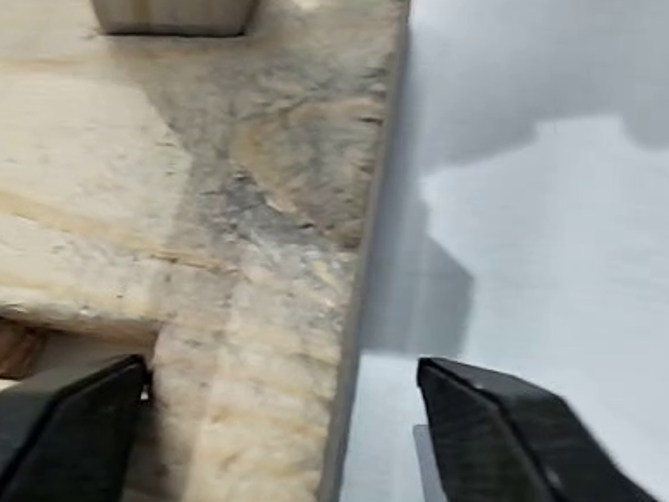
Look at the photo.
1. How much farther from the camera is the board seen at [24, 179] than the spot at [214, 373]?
It's 2.5 cm deeper.
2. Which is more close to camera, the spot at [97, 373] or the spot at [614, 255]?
Closer: the spot at [97, 373]
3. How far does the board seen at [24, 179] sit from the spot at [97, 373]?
That's roughly 6.2 cm.
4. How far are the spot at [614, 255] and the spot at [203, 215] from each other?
approx 9.3 cm
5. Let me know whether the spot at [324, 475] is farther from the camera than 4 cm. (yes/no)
Yes.
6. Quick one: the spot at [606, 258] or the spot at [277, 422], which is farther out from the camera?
It would be the spot at [606, 258].
